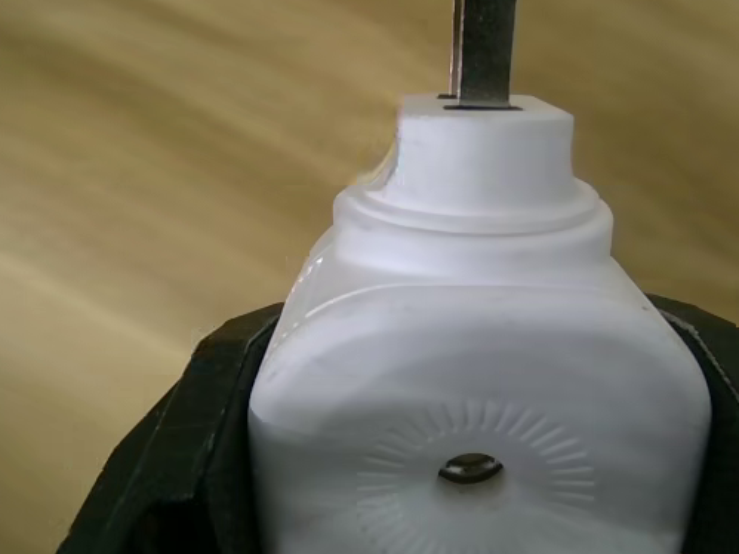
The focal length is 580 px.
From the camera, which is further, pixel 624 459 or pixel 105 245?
pixel 105 245

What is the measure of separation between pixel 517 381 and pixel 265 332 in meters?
0.04

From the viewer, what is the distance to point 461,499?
0.239 feet

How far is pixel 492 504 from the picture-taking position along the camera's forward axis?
72 mm

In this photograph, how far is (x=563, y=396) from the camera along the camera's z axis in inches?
2.52

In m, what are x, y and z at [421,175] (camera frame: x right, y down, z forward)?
(0.006, -0.012, 0.068)

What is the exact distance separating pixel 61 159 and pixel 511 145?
0.16 metres

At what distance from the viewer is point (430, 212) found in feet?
0.22

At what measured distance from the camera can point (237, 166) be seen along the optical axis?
0.17m

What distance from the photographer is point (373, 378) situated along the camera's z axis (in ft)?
0.21

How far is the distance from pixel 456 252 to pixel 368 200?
0.01 meters

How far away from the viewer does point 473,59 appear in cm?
7.2

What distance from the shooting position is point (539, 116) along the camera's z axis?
0.06 m

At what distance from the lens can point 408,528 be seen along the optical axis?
0.07m

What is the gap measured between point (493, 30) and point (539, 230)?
0.03 meters

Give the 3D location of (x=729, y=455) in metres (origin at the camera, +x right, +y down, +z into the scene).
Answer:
(0.041, 0.020, 0.064)

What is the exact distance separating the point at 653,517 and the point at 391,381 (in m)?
0.04

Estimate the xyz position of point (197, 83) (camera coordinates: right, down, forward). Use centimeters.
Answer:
(-5.1, -5.7, 17.1)

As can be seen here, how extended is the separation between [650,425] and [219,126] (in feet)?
0.47

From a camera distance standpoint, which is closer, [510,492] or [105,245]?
[510,492]
